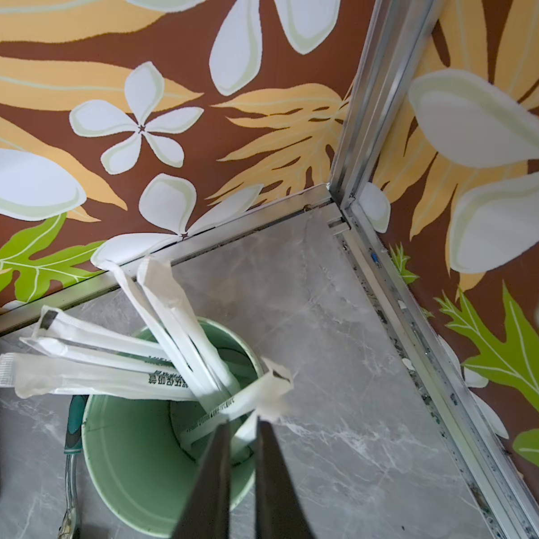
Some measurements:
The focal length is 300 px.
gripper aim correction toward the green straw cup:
left by 6 cm, down by 12 cm
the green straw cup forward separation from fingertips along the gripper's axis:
6 cm
